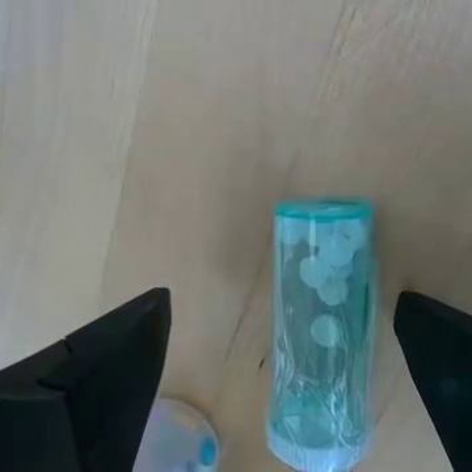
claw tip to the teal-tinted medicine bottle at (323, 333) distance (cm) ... 1.6
